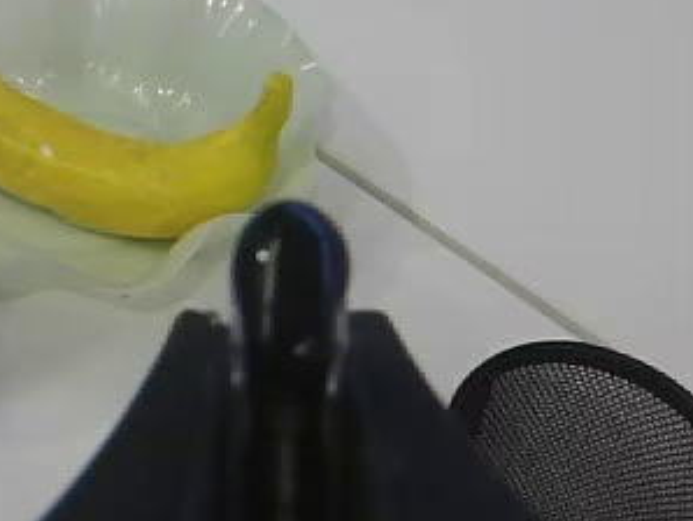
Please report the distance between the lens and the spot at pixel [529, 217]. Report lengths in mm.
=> The distance between the lens and the spot at pixel [529, 217] is 535 mm.
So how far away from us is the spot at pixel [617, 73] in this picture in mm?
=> The camera is separated from the spot at pixel [617, 73] by 619 mm.
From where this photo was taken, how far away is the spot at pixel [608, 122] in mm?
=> Measured from the camera, the spot at pixel [608, 122] is 590 mm away.
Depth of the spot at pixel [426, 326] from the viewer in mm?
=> In camera coordinates, the spot at pixel [426, 326] has a depth of 482 mm.
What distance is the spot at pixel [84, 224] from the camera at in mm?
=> The spot at pixel [84, 224] has a depth from the camera of 482 mm.
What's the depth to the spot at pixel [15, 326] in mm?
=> The camera is separated from the spot at pixel [15, 326] by 455 mm.
